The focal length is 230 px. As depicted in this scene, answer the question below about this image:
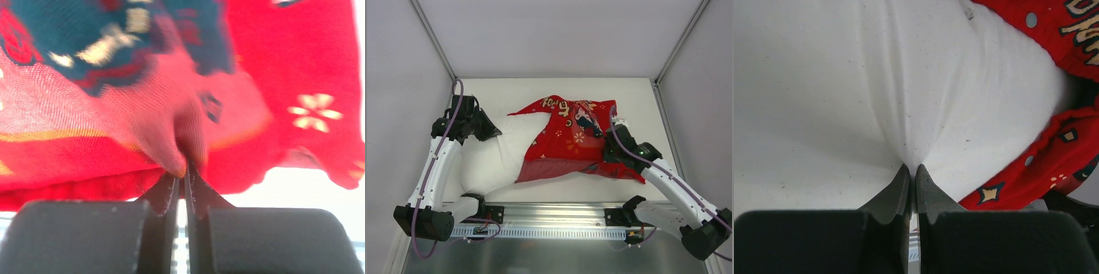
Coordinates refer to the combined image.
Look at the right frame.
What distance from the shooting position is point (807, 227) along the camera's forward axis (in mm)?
32

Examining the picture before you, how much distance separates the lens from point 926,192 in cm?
9.6

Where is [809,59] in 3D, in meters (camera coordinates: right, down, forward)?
(-0.072, -0.052, 0.155)

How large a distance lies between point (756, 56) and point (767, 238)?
5.86 inches

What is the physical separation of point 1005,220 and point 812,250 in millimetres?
27

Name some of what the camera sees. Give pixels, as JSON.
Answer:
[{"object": "pillowcase", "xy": [1033, 172]}, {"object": "pillow", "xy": [861, 78]}]

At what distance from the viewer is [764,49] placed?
14.2 centimetres

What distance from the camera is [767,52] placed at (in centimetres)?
14.3

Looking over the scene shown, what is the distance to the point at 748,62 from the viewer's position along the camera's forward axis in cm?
14.1

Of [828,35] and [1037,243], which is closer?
[1037,243]

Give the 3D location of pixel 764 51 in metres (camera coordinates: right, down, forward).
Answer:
(-0.094, -0.053, 0.143)

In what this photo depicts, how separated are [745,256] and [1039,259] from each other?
3.8 cm

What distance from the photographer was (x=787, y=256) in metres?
0.03

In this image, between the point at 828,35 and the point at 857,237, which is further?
the point at 828,35

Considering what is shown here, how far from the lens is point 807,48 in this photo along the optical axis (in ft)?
0.50

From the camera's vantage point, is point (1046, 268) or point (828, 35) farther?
point (828, 35)

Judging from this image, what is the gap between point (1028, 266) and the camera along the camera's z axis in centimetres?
2.9
